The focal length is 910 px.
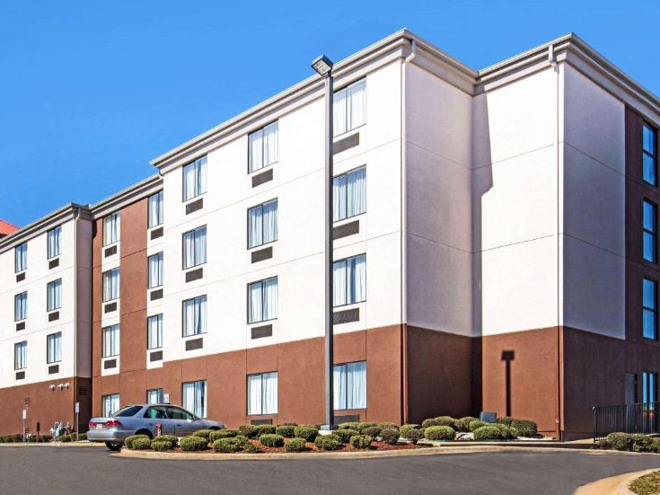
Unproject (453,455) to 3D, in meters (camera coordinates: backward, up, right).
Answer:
(-21.19, -4.83, 2.86)

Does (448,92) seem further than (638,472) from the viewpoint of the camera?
Yes

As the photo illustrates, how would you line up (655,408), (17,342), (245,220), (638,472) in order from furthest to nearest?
1. (17,342)
2. (245,220)
3. (655,408)
4. (638,472)

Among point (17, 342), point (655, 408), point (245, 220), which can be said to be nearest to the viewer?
point (655, 408)

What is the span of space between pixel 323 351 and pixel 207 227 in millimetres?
10261

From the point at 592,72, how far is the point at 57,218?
108 feet

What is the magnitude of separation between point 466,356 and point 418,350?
2.91 m

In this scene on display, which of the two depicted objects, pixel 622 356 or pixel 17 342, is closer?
pixel 622 356

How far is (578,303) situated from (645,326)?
18.9 feet

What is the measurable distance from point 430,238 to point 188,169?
1545cm

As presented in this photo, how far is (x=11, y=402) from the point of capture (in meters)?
56.6

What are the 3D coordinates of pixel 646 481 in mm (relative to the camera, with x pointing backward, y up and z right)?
(-15557, -3999, 5407)

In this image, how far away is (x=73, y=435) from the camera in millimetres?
47571

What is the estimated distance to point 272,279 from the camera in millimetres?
36739

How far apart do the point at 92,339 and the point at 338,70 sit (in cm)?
2500

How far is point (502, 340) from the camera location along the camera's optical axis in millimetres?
32294

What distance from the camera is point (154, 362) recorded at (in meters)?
45.2

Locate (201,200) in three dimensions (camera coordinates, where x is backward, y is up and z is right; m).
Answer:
(-41.64, 2.13, -5.86)

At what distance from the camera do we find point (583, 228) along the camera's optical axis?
1275 inches

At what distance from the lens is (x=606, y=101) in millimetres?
34548

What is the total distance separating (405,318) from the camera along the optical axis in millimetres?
30490

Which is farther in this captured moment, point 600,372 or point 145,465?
point 600,372

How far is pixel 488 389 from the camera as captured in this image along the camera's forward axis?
32.5 m
